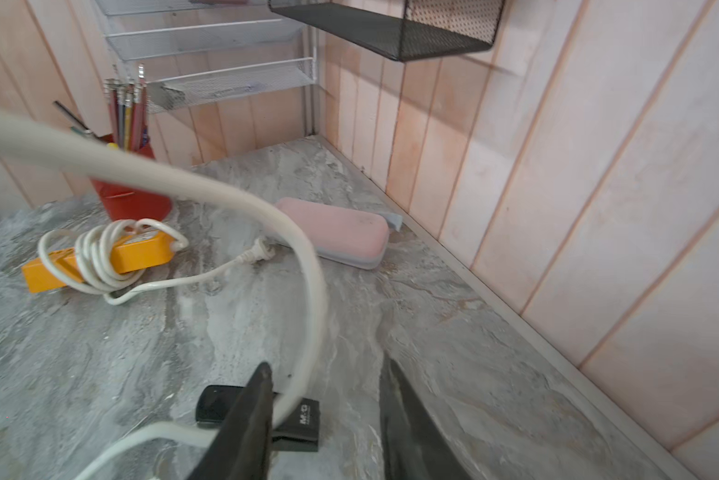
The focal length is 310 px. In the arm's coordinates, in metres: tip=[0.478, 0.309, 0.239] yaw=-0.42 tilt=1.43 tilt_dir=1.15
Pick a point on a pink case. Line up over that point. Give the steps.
Pink case: pixel (348, 235)
Going straight down, the gripper lands: below the picture
Gap right in the picture ≈ 0.020 m
Gap up in the picture ≈ 0.264 m
Picture right, in the arm's axes = (cos(yaw), sin(yaw)) = (cos(-0.42), sin(-0.42)) = (0.913, -0.408)
Picture up, in the arm's axes = (-sin(yaw), cos(yaw)) = (0.408, 0.913)
Move = gap right · picture right + gap up · picture up = 0.020 · (0.913, -0.408) + 0.264 · (0.408, 0.913) = (0.126, 0.233) m
Target = tip + move = (0.478, 0.309) + (0.126, 0.233) = (0.604, 0.542) m
Length of the move = √(0.126² + 0.233²) = 0.265 m
Lined up already (within 0.02 m)? 0.265 ≥ 0.02, so no
